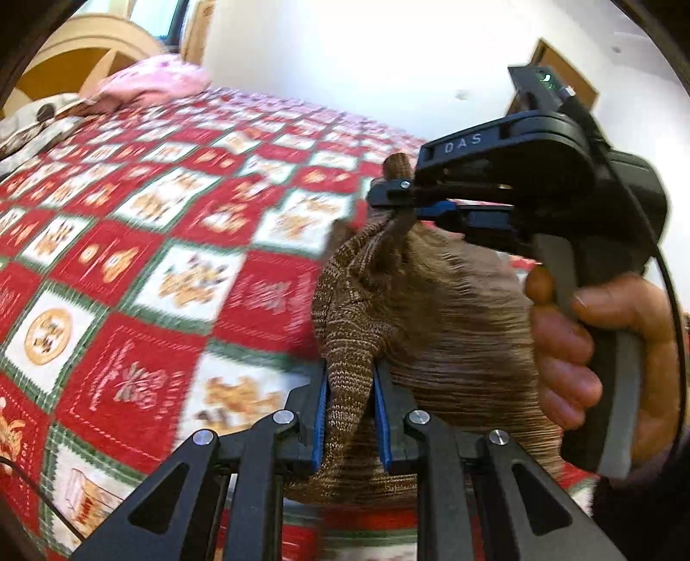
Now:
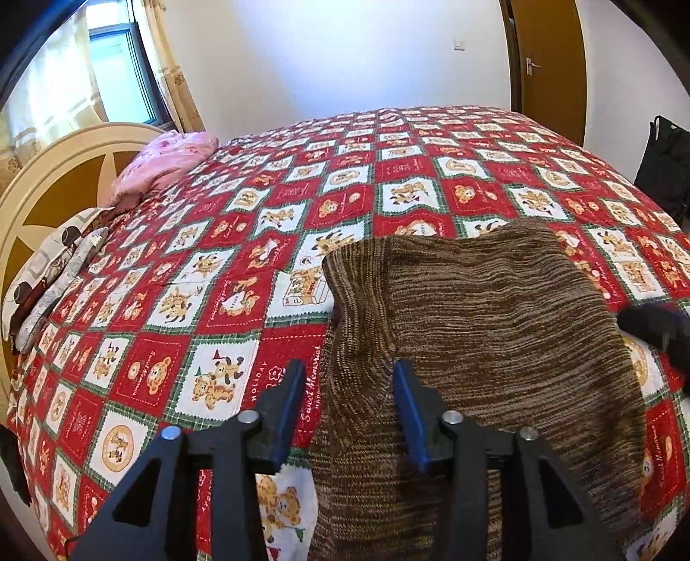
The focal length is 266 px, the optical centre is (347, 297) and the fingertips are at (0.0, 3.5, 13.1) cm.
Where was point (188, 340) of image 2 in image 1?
[161, 239]
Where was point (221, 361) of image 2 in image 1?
[199, 265]
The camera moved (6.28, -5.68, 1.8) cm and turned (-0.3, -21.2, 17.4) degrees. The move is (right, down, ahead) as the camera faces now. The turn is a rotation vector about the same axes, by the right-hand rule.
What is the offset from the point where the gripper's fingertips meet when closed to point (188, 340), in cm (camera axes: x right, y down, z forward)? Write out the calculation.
Match in image 1: (161, 239)
Lens distortion: too large to triangulate
Depth by eye ≈ 23.3 cm
Right of the camera ≈ -16.2 cm
Down from the camera ≈ 4.4 cm
Offset = (right, down, depth) - fingertips = (-16.2, 4.4, 23.3) - (0.0, 3.5, 13.1) = (-16.2, 0.9, 10.2) cm
Between the fingers? no
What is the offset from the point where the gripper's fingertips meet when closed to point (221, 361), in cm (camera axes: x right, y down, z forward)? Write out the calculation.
Match in image 1: (199, 265)
Lens distortion: significant, but it mostly cancels in the depth
Without the rotation = (199, 265) rotated by (0.3, 21.2, -17.4) degrees = (306, 294)
Parallax in x = 306 - 221 = 85 px
Pixels from centre = 306 - 347 = -41 px
Depth = (focal length × move right - pixels from centre × move ahead) / parallax = (266 × 6.28 - (-41) × 1.8) / 85 = (1670.48 - (-73.8)) / 85 = 1744.28 / 85 = 20.5 cm
Right of the camera ≈ -10.8 cm
Down from the camera ≈ 5.5 cm
Offset = (right, down, depth) - fingertips = (-10.8, 5.5, 20.5) - (0.0, 3.5, 13.1) = (-10.8, 2.0, 7.4) cm
Between the fingers? no
